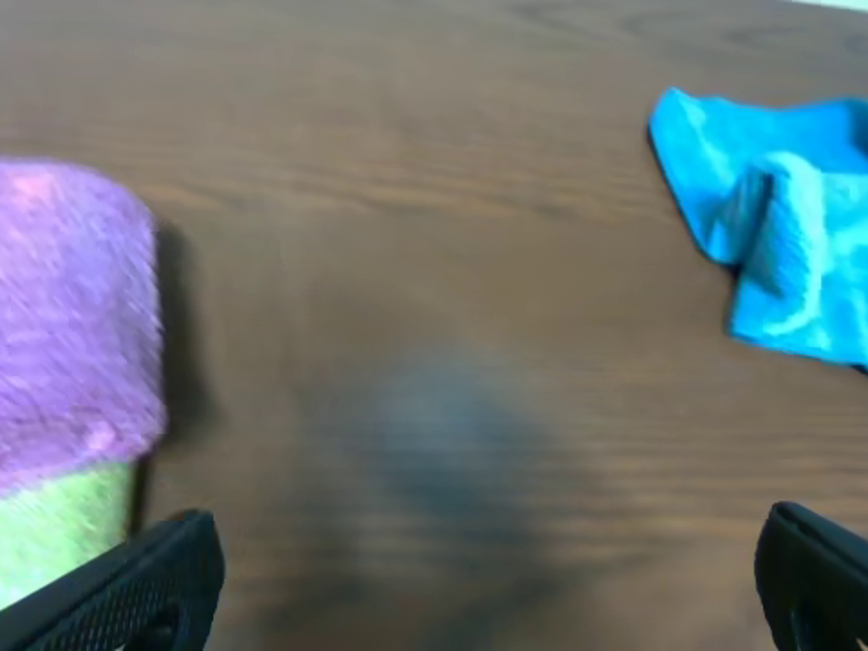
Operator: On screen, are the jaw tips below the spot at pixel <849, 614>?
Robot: No.
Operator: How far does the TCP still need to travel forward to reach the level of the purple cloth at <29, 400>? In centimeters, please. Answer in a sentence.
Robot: Measured along the approach axis, the fingertips are short of the purple cloth at <29, 400> by 5.8 centimeters.
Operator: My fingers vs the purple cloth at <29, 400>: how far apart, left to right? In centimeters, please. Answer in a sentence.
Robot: The left/right displacement of the purple cloth at <29, 400> relative to the tool tip is 11.8 centimeters to the left.
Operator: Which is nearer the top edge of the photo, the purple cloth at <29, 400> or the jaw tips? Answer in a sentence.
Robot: The purple cloth at <29, 400> is closer to the top edge than the jaw tips.
